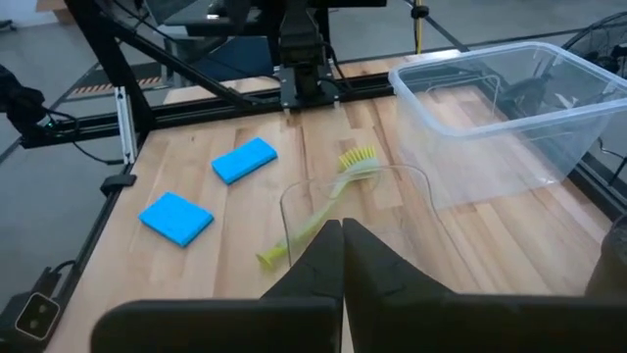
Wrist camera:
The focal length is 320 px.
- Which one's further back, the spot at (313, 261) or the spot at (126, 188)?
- My answer is the spot at (126, 188).
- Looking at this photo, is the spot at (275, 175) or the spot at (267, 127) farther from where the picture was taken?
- The spot at (267, 127), I'd say.
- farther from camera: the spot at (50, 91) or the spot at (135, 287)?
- My answer is the spot at (50, 91).
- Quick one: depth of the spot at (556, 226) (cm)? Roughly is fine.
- That's 41 cm.
